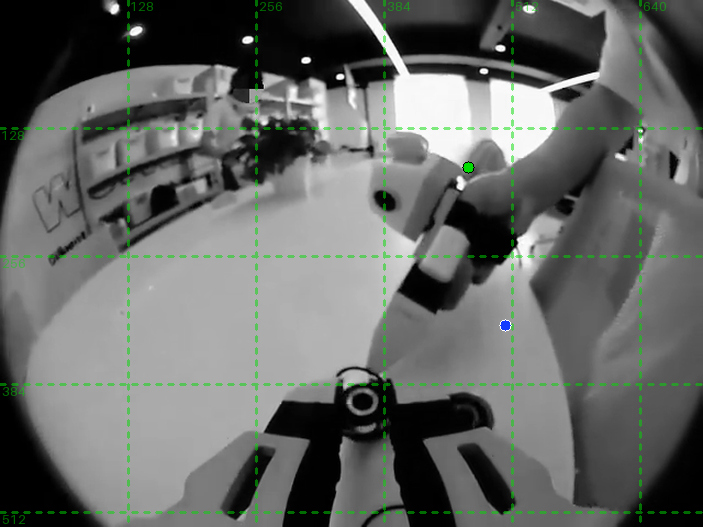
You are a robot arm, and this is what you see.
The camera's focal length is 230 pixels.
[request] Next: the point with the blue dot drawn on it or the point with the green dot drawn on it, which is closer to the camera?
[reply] Looks like the point with the blue dot drawn on it.
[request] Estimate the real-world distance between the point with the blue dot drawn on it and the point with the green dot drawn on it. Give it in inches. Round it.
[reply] Best guess: 37 inches.
